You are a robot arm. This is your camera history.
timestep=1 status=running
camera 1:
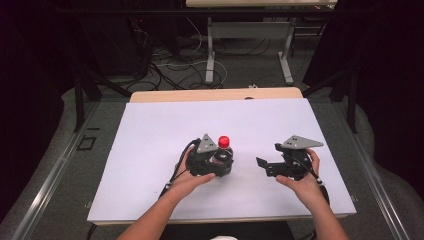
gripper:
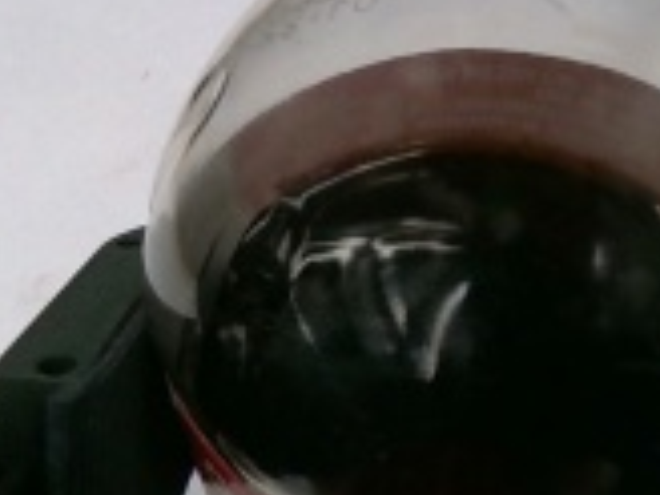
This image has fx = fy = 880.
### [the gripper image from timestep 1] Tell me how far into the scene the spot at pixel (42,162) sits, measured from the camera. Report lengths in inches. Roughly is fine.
11

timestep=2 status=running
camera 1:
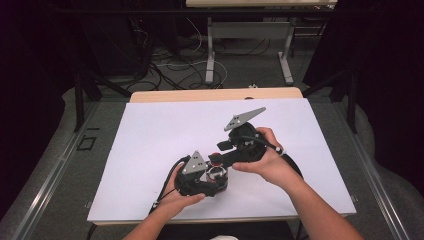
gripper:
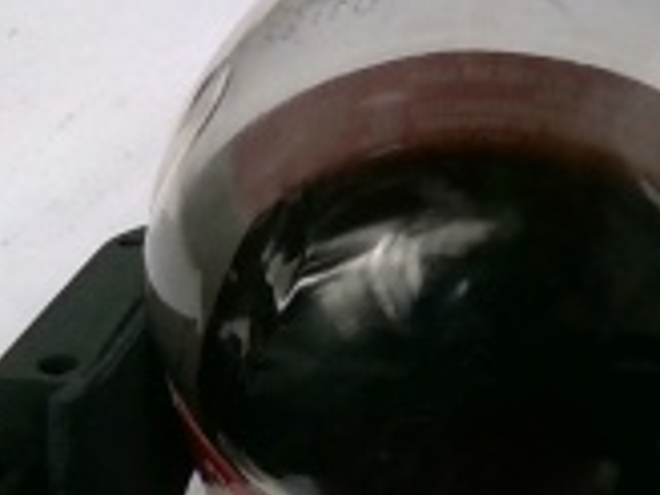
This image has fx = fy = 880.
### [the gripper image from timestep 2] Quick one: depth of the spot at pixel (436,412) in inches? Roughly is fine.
3

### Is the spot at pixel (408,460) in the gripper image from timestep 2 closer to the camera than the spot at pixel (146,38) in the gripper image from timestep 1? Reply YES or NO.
YES

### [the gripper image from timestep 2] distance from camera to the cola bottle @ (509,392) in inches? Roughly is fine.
3

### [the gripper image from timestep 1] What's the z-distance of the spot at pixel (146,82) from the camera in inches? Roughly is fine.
12

